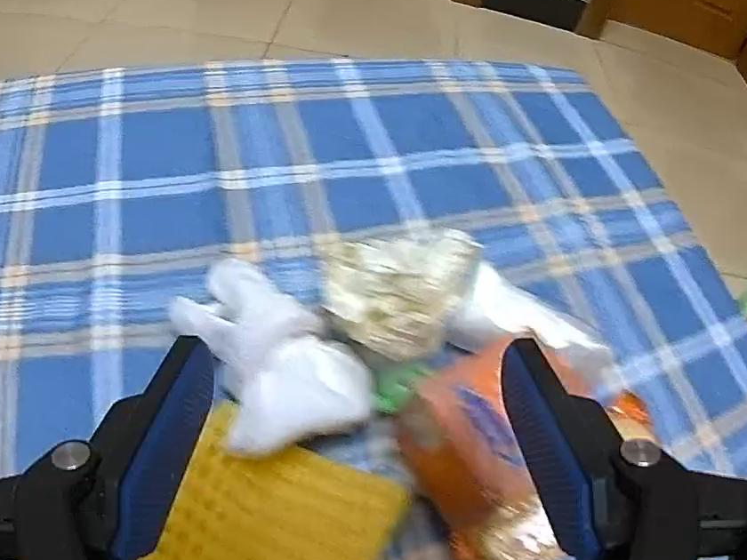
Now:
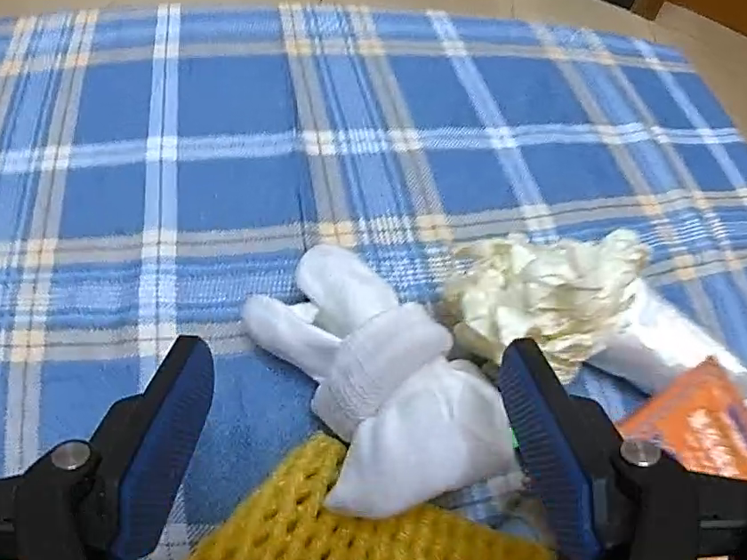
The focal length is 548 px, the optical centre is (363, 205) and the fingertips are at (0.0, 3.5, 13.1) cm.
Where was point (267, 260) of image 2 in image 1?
[190, 274]
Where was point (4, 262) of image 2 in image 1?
out of view
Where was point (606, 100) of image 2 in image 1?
[494, 125]
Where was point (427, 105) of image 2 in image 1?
[327, 142]
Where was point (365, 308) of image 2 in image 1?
[254, 302]
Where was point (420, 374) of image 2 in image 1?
[290, 347]
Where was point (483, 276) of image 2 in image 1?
[337, 271]
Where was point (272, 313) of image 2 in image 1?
[189, 310]
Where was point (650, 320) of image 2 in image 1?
[499, 305]
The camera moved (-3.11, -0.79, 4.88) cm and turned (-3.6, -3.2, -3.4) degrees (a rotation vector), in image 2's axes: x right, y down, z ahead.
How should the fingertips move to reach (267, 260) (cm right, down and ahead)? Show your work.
In image 1: (190, 274)
Lens distortion: too large to triangulate
Depth by eye ~ 19.3 cm
Right of the camera = (x - centre x) * depth / focal length = (267 - 363) * 19.3 / 548 = -3.4 cm
Down from the camera = (y - centre y) * depth / focal length = (260 - 205) * 19.3 / 548 = 1.9 cm
Offset = (right, down, depth) - fingertips = (-3.4, 1.9, 19.3) - (0.0, 3.5, 13.1) = (-3.4, -1.6, 6.2) cm
Between the fingers? no
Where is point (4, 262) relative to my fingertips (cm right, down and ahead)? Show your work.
In image 1: out of view, so can't triangulate
Depth by eye ~ 17.2 cm
Right of the camera ~ -13.4 cm
Down from the camera ~ 2.2 cm
Offset = (right, down, depth) - fingertips = (-13.4, 2.2, 17.2) - (0.0, 3.5, 13.1) = (-13.4, -1.3, 4.1) cm
Between the fingers? no
